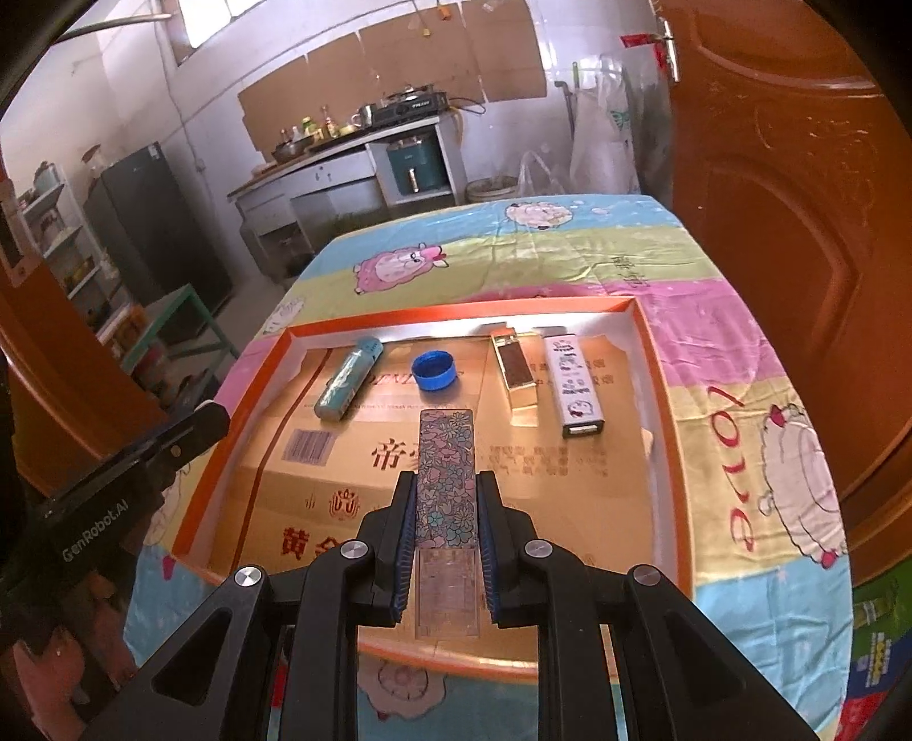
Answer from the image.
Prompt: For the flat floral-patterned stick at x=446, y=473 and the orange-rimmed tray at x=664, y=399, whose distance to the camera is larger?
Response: The orange-rimmed tray, by depth.

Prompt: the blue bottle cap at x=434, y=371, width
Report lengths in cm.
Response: Looks like 3.0 cm.

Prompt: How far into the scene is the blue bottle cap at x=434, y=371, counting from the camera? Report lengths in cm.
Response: 24.9 cm from the camera.

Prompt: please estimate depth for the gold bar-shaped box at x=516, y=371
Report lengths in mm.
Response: 213 mm.

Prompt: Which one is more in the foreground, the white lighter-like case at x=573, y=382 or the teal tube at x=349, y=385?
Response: The white lighter-like case is in front.

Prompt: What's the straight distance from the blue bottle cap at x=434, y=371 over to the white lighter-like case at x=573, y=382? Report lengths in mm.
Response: Around 97 mm, point to point.

